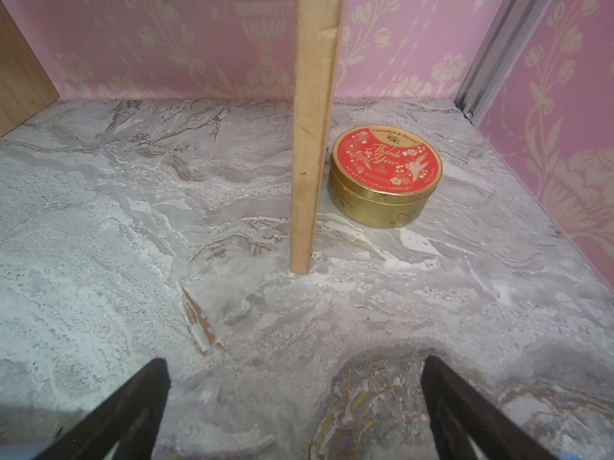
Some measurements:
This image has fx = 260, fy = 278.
**Going by depth from the camera, is pixel (105,111) the nearer one relative to pixel (258,174)? Answer yes or no.**
no

**In three-dimensional space, how far apart are pixel (157,423) and pixel (105,111) in centimeters? Reply in plain English.**
39.3 cm or so.

**Checking: how far is pixel (157,423) from my camera right now in centimeters? Reply in plain English.**
Somewhere near 8.7 cm.

**I want to know how far pixel (531,143) is from pixel (297,380). I need it in centimeters. Reply in plain English.**
I'd say 39.8 cm.

**What's the distance to pixel (497,346) from the camera position in centimeters? Reply in plain English.**
It's about 18.5 cm away.

**Tell me the distance between the camera and pixel (297,380). I need it in centimeters. Reply in plain English.**
Around 16.2 cm.

